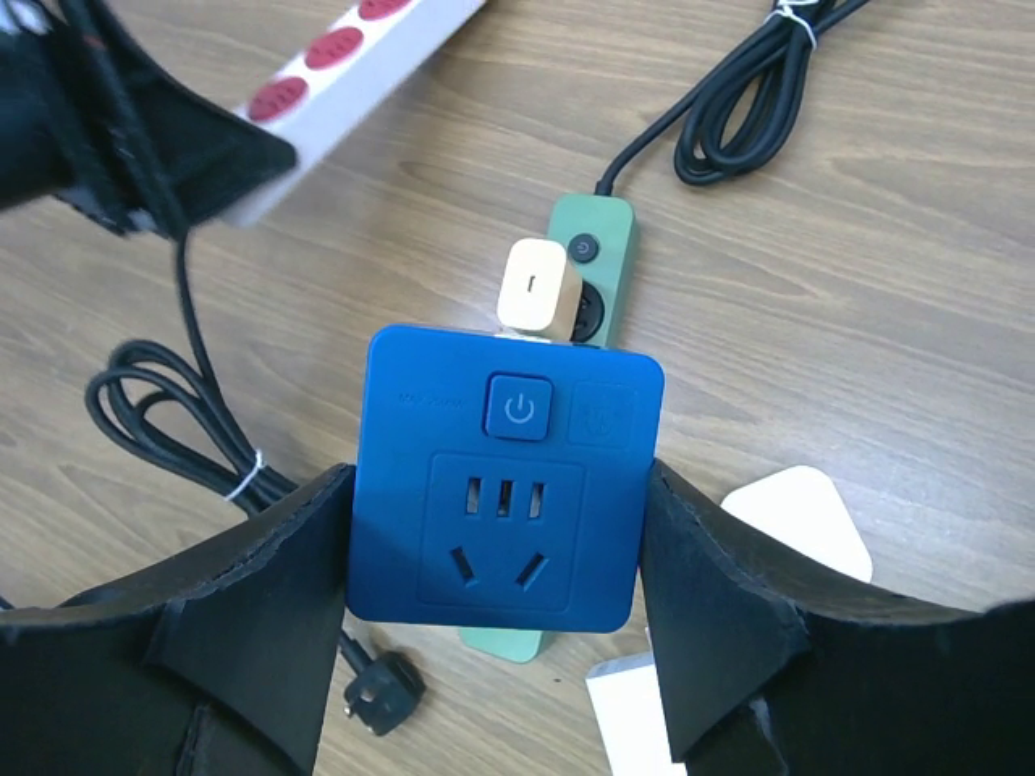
Input: Do you know how wide the blue square plug adapter at x=508, y=448 is? Reply in plain English.
Output: To grasp the blue square plug adapter at x=508, y=448, the gripper must open about 5.8 cm.
Input: Not the pixel distance, the real one: how far is the green power strip at x=599, y=230 from the blue square plug adapter at x=508, y=448? Reply in plain English.
Output: The actual distance between the green power strip at x=599, y=230 and the blue square plug adapter at x=508, y=448 is close to 23.7 cm.
